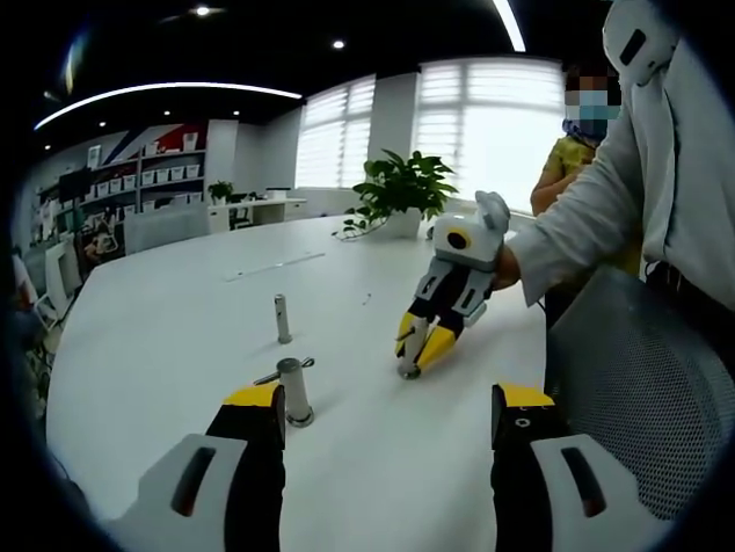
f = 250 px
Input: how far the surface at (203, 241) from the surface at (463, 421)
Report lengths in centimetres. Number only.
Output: 100.1
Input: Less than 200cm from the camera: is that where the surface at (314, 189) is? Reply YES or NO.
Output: NO
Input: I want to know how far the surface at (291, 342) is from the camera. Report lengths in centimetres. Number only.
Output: 29.4
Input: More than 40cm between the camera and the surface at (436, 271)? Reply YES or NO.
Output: NO
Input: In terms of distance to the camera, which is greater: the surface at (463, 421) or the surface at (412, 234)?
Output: surface at (412, 234)
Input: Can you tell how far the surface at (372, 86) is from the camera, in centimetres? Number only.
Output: 266.0
